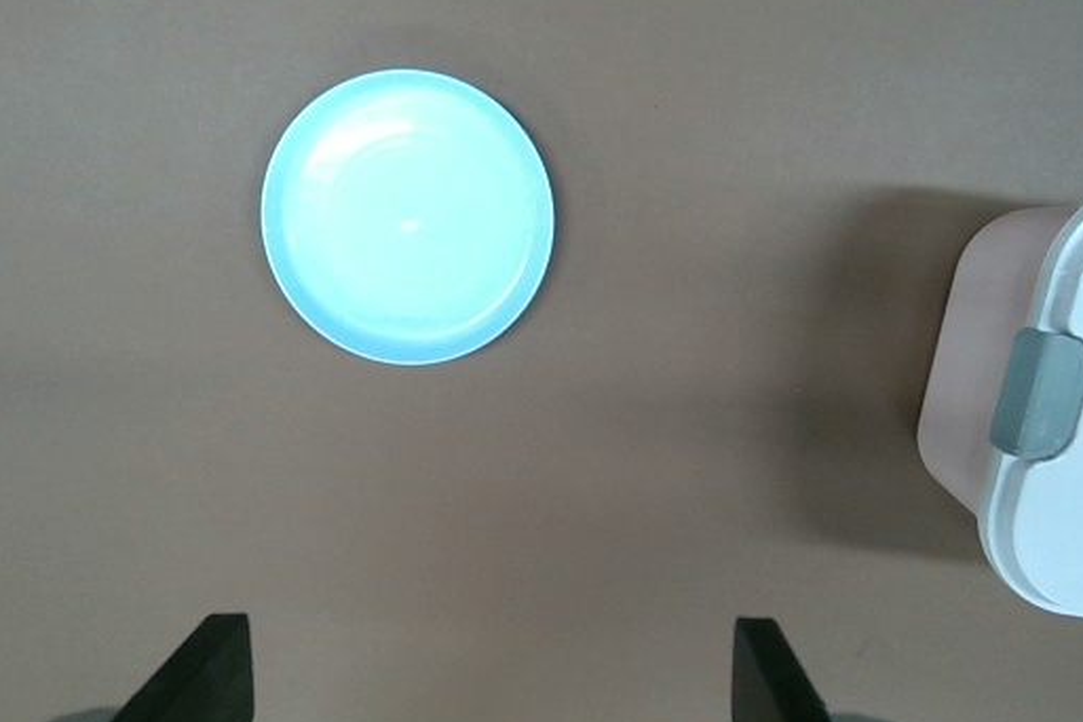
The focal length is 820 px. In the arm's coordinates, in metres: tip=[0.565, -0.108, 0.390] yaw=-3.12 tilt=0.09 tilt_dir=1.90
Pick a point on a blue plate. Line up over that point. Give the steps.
Blue plate: at (406, 212)
Going straight down, the gripper lands at: (511, 344)
Error right in the image ≈ -0.066 m
Error up in the image ≈ 0.089 m
Image right, in the arm's axes = (cos(yaw), sin(yaw)) = (cos(-3.12), sin(-3.12)) = (-1.000, -0.022)
Image up, in the arm's axes = (-sin(yaw), cos(yaw)) = (0.022, -1.000)
Move = error right × image right + error up × image up = -0.066 × (-1.000, -0.022) + 0.089 × (0.022, -1.000) = (0.068, -0.088) m
Target = tip + move = (0.565, -0.108) + (0.068, -0.088) = (0.633, -0.196) m
Length of the move = √(0.068² + (-0.088)²) = 0.111 m
Lined up already (within 0.02 m)? 0.111 ≥ 0.02, so no
